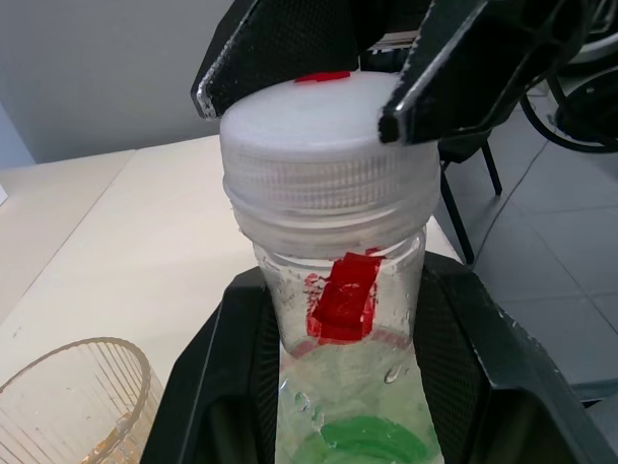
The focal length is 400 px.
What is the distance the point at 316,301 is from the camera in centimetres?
6.9

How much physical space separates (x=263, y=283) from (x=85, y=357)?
0.14 m

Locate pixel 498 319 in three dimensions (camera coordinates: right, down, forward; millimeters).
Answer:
(30, 14, 65)

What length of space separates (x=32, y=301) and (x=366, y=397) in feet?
1.22

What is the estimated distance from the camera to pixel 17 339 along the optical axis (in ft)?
1.05

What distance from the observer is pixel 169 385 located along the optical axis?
6.2 cm

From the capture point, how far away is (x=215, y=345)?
65 mm

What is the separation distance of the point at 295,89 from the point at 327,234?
0.03 metres

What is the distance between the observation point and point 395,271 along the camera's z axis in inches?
2.73

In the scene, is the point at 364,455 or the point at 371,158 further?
the point at 364,455

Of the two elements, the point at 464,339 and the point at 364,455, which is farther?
the point at 364,455

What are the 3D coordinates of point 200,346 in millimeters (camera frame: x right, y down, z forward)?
(-18, 19, 66)

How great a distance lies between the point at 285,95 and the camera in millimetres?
69

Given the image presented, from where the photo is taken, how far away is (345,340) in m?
0.07

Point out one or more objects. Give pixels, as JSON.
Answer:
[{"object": "glass", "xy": [66, 411]}]

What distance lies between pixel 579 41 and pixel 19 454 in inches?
8.64

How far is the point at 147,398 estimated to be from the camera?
0.491 feet

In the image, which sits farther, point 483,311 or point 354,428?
point 354,428
